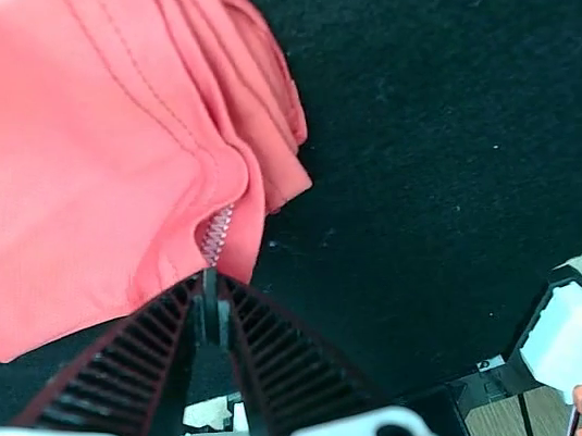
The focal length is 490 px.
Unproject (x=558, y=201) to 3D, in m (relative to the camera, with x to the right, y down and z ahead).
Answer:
(0.104, -0.006, 0.198)

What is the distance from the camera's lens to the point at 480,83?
0.172 m

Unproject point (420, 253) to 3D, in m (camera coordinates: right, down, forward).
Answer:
(0.053, 0.015, 0.206)

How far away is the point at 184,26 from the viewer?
0.421 ft

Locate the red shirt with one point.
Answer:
(62, 158)

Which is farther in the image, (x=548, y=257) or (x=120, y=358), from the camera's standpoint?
(x=548, y=257)

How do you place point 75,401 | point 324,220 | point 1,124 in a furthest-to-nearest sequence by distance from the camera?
point 324,220
point 1,124
point 75,401

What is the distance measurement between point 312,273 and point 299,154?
55 millimetres

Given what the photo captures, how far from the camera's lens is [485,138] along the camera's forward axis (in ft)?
0.598

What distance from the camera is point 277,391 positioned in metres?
0.090

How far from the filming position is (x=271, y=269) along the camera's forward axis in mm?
209

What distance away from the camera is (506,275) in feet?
0.709

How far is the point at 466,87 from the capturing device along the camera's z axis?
17.3 cm

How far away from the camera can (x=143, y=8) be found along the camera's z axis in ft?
0.408

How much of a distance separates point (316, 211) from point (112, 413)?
0.408ft

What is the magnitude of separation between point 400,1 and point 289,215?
3.36 inches

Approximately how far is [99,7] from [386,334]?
180mm

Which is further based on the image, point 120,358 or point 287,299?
point 287,299
